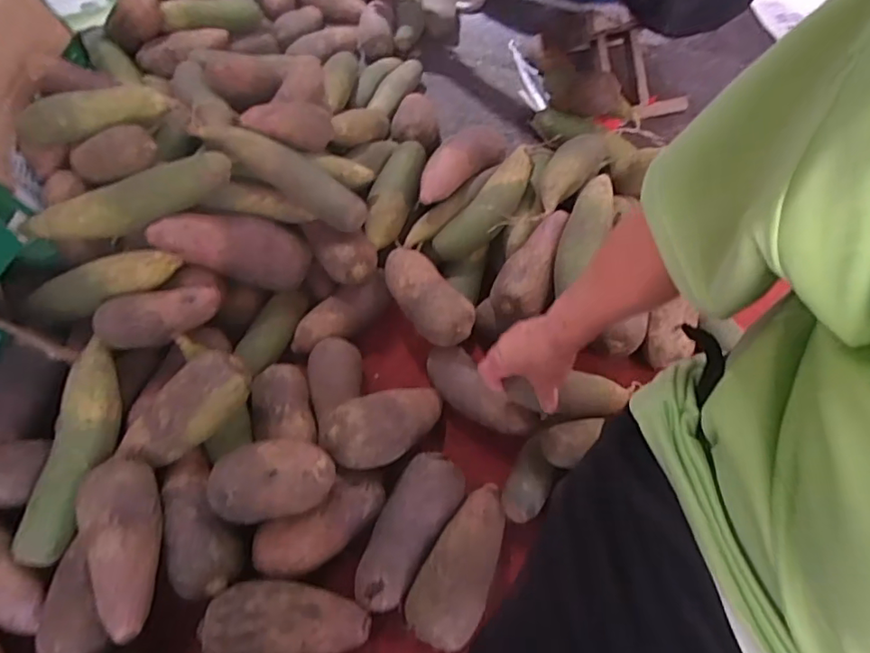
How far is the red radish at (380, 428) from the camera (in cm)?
63.7
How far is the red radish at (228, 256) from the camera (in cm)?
70.0
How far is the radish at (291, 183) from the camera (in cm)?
71.2
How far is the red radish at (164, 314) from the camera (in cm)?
63.8
